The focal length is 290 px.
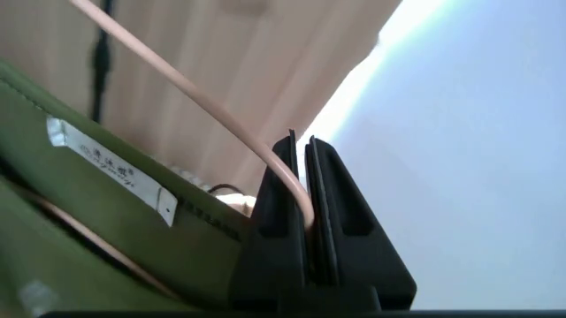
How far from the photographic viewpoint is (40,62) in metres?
0.730

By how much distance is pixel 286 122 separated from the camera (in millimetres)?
1276

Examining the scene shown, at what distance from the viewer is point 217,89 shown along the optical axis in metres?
1.073
